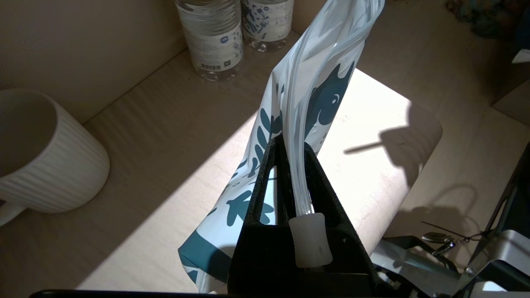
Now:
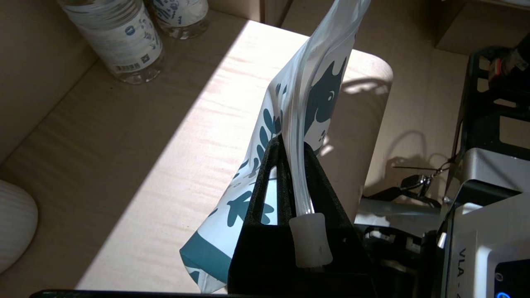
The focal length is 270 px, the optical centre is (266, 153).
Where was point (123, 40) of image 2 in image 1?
[216, 45]
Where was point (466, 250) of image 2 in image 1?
out of view
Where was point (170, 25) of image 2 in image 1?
[253, 37]
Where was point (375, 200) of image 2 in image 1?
[392, 243]
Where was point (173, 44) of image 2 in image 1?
[251, 53]
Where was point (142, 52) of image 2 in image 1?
[227, 58]
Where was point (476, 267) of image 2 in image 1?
out of view
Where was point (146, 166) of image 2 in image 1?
[203, 155]
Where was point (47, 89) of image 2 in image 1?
[140, 67]
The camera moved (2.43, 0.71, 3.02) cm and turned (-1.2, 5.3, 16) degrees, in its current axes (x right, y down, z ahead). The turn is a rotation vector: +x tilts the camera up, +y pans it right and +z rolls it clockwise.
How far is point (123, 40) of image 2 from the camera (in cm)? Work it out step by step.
Match in image 1: (216, 45)
Lens distortion: small
Corrected for the turn = (216, 45) rotated by (1.2, -5.3, -16) degrees = (159, 58)
Shift in x = 159 - 123 = 36 px
Pixels from centre = 159 - 266 = -107 px
Depth = (focal length · move right - pixels from centre · move ahead) / shift = (270 · 2.43 - (-107) · 3.02) / 36 = (656.1 - (-323.14)) / 36 = 979.24 / 36 = 27.2 cm
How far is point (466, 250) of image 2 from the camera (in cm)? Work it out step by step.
Match in image 1: out of view, so can't triangulate
Estimated depth ≈ 31.4 cm
